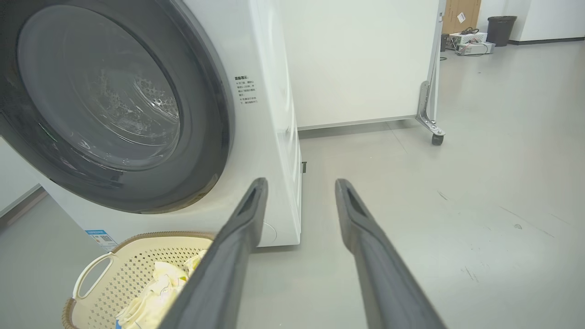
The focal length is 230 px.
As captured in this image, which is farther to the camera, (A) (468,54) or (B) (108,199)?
(A) (468,54)

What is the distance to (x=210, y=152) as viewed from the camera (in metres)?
0.369

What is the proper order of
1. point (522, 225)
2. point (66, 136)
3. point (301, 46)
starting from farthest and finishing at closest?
point (301, 46), point (522, 225), point (66, 136)

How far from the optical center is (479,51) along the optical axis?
2086 mm

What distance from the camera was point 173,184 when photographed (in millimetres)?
418

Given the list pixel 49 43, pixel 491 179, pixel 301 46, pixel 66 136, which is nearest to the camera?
pixel 49 43

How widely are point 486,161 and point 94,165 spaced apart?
1124mm

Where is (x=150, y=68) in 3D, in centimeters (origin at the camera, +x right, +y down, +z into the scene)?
(-23.7, -15.9, 37.4)

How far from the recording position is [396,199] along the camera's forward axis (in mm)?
693

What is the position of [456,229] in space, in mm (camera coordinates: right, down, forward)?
(423, 171, 576)

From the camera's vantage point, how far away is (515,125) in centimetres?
95.0

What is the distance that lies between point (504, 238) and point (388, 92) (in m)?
0.645

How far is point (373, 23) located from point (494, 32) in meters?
2.347

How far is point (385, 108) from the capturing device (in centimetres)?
99.1

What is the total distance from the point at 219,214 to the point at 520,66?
7.634 ft

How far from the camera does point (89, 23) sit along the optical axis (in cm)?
31.5

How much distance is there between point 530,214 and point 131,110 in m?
0.980

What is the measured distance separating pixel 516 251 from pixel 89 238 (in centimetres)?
120.5

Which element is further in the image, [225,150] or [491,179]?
[491,179]

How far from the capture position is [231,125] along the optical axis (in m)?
0.349

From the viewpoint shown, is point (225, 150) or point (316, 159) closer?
point (225, 150)

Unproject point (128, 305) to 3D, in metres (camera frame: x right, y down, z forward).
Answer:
(-0.364, 0.316, 0.491)

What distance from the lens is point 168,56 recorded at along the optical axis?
303mm
